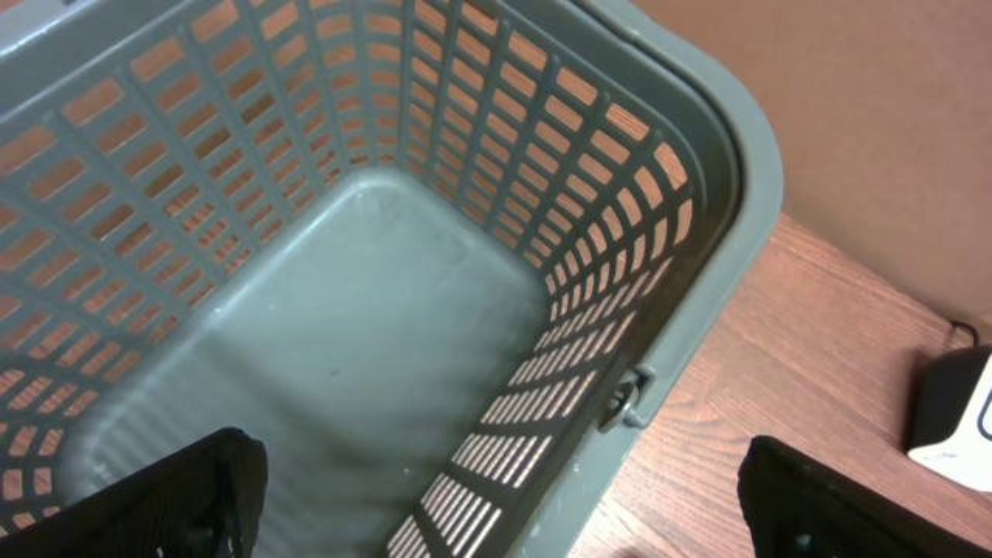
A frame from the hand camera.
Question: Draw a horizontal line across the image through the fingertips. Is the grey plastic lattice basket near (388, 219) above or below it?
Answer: Above.

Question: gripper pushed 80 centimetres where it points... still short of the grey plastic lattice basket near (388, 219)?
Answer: No.

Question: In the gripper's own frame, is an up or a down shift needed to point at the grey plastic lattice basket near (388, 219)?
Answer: Down.

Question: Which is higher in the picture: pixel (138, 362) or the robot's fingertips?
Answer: Pixel (138, 362).

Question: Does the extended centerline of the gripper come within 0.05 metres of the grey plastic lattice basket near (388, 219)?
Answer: No.

